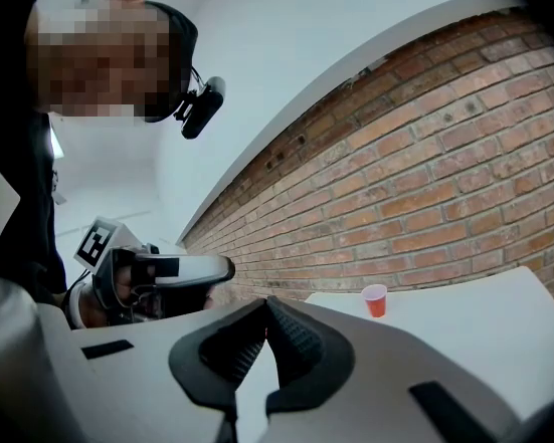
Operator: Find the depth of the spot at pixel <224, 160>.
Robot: About 67.8 cm
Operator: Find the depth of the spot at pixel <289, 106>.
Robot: About 41.9 cm
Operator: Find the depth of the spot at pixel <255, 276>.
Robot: About 100.3 cm
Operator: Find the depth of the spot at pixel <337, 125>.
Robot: About 45.5 cm
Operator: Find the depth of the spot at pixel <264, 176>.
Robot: About 73.2 cm
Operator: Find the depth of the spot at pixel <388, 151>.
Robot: About 37.9 cm
